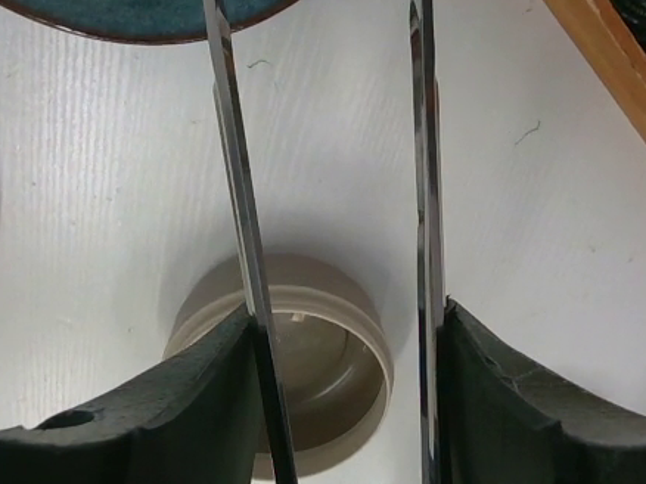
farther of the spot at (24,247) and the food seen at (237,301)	food not visible
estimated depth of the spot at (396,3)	25.1 centimetres
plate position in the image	(137,9)
